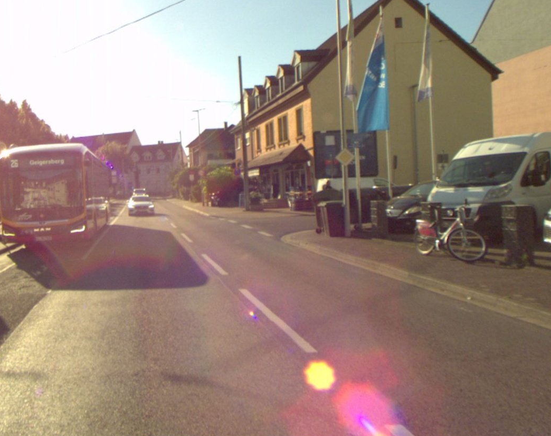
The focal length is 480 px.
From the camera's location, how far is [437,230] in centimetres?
1078

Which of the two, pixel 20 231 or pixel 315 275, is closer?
pixel 315 275

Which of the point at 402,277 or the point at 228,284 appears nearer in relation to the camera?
the point at 228,284

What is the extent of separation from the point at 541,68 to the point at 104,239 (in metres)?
34.6

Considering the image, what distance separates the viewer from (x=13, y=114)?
51.3 meters

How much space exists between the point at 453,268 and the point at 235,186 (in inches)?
1335

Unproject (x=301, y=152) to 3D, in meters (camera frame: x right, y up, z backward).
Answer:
(1.21, 4.07, -31.39)

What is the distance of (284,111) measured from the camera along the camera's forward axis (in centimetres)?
3506

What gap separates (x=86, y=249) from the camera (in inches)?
553

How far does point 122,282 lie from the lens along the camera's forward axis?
8753 millimetres

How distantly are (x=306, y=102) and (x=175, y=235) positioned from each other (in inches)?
636

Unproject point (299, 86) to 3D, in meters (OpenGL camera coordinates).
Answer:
(1.09, 8.01, -30.54)

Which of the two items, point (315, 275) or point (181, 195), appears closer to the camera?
point (315, 275)

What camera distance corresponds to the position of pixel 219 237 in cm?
1737

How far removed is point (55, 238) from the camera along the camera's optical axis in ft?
41.6

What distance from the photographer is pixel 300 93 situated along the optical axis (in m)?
31.1

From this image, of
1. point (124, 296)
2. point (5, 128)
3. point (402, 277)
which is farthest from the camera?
point (5, 128)

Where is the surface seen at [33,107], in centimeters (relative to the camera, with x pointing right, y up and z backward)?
(-3404, 1562, -6102)

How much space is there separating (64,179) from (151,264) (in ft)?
13.7

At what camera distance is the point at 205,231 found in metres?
19.3

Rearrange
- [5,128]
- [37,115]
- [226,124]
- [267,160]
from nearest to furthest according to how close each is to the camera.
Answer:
[267,160]
[5,128]
[37,115]
[226,124]

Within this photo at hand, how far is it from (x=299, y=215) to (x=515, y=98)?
22.5m

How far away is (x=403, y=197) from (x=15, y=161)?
12.1 meters
